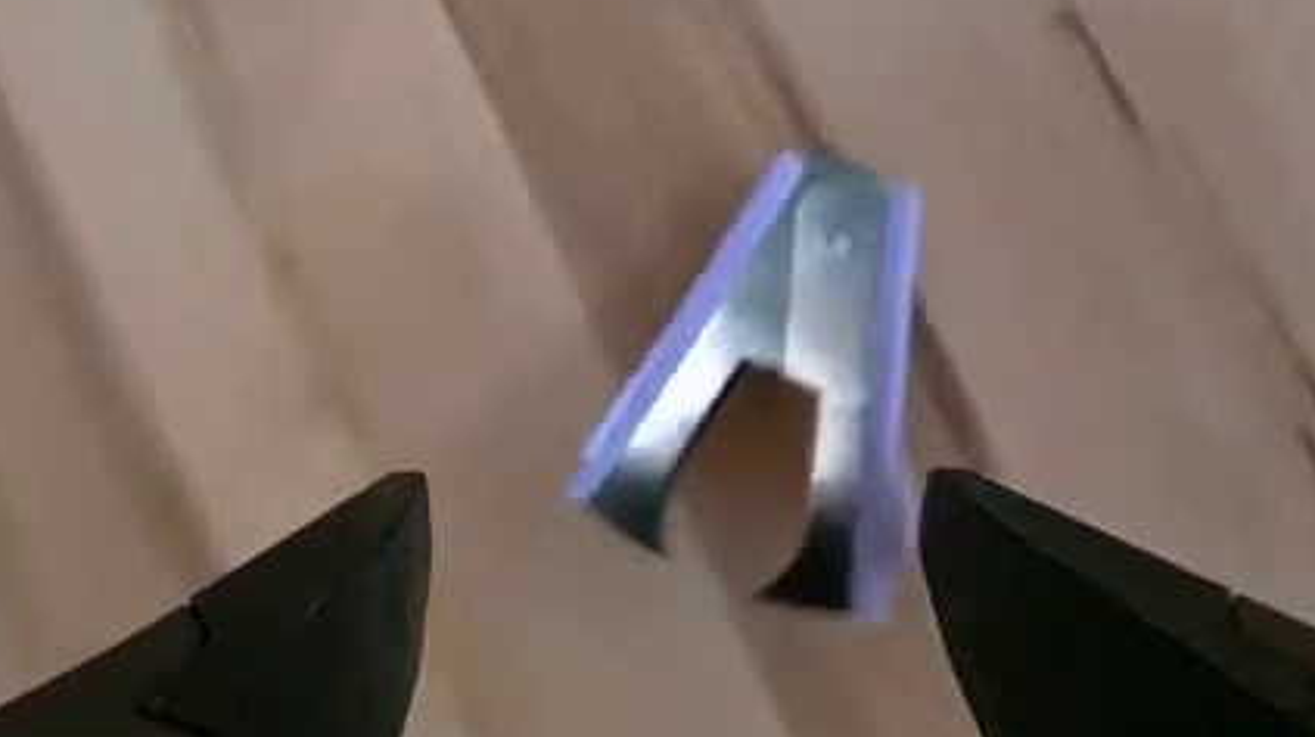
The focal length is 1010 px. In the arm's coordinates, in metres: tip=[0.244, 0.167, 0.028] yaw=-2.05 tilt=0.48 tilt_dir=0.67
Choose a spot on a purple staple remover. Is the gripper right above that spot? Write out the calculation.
Purple staple remover: pixel (797, 306)
Where the gripper would land: (789, 425)
Offset right in the image ≈ 0.003 m
Offset up in the image ≈ 0.020 m
Image right, in the arm's axes = (cos(yaw), sin(yaw)) = (cos(-2.05), sin(-2.05)) = (-0.461, -0.887)
Image up, in the arm's axes = (-sin(yaw), cos(yaw)) = (0.887, -0.461)
Move = offset right × image right + offset up × image up = 0.003 × (-0.461, -0.887) + 0.020 × (0.887, -0.461) = (0.016, -0.012) m
New position = tip + move = (0.244, 0.167) + (0.016, -0.012) = (0.260, 0.155) m
Length of the move = √(0.016² + (-0.012)²) = 0.02000 m
Lined up (within 0.02 m)? 0.02000 ≥ 0.02, so no
